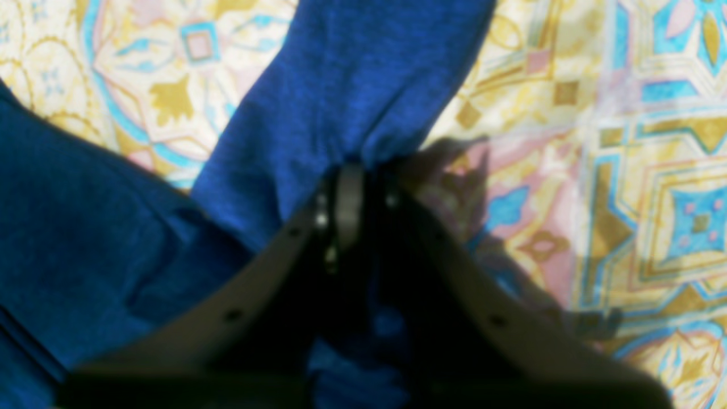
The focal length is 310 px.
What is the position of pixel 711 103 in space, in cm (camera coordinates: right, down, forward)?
(11.8, -3.5, 10.3)

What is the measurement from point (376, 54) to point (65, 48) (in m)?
0.111

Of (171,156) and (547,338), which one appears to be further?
(171,156)

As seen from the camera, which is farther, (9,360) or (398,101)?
(9,360)

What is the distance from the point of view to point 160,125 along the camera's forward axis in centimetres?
11.5

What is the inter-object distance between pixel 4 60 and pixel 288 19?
0.354 feet

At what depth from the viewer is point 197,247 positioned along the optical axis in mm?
112

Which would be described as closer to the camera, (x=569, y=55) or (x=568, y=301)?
(x=569, y=55)

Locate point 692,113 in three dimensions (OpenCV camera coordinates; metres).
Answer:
(0.112, -0.031, 0.104)

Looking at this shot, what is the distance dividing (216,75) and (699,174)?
0.175m

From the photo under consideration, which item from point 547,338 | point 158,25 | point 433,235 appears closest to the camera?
point 547,338

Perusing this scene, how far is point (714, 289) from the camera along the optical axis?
0.399ft

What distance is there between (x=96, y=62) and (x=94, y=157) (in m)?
0.033

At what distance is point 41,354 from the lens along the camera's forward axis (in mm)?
126

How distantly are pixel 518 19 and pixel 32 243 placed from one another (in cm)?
18.9

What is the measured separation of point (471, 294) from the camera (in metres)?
0.063

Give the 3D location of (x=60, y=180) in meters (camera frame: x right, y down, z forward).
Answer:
(-0.107, -0.009, 0.109)

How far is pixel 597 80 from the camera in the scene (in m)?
0.103

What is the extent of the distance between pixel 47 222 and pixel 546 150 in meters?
0.183

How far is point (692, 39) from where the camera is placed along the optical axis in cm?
9.8

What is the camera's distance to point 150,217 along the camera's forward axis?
0.110 m

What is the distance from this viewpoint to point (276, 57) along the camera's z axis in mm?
101

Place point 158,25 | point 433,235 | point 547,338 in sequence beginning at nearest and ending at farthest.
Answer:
point 547,338 < point 433,235 < point 158,25
